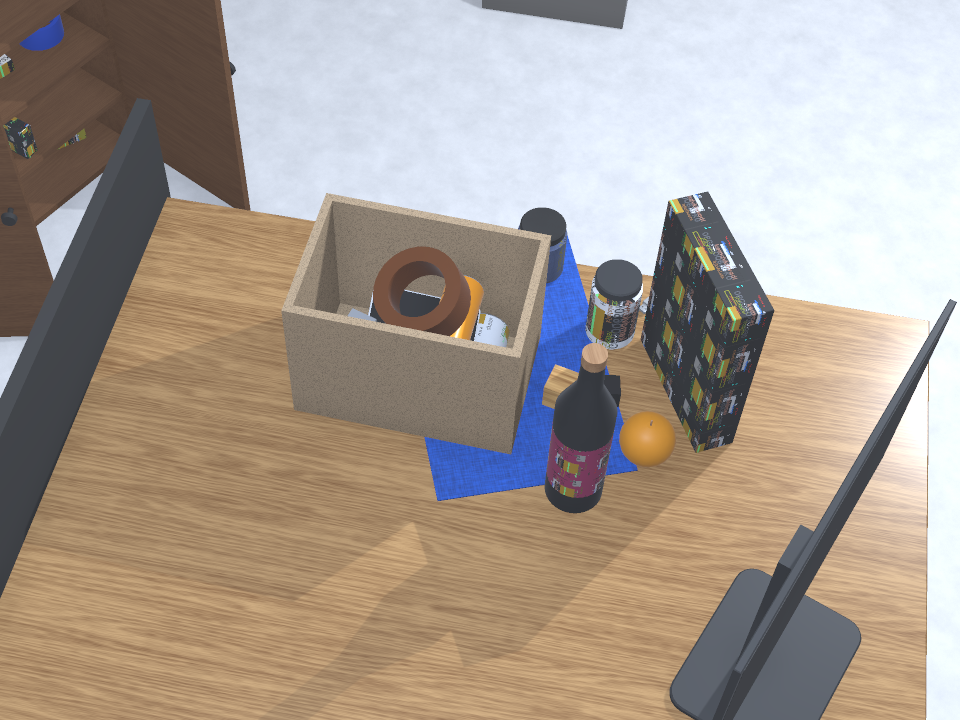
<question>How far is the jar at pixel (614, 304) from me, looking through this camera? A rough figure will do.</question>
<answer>2.0 meters</answer>
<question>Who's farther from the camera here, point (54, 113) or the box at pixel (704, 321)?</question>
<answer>Point (54, 113)</answer>
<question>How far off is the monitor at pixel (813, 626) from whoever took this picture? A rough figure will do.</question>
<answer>1.8 meters</answer>
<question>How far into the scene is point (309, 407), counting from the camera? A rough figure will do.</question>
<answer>2.0 meters</answer>
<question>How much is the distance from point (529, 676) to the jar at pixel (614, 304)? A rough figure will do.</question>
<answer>0.5 meters</answer>
